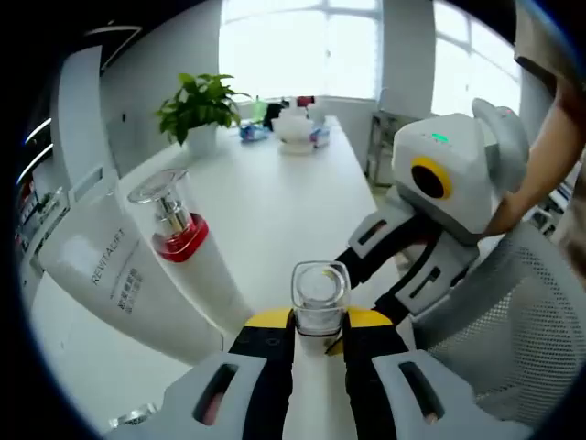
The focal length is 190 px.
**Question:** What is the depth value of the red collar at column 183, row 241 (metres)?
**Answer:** about 0.102 m

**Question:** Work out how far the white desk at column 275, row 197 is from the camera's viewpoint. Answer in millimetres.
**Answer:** about 389 mm

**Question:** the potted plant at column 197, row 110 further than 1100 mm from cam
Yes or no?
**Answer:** no

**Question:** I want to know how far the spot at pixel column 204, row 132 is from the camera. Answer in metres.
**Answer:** about 0.598 m

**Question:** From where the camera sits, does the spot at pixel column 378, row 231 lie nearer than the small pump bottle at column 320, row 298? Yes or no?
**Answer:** no

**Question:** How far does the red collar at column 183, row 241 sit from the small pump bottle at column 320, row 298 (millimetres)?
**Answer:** about 90 mm

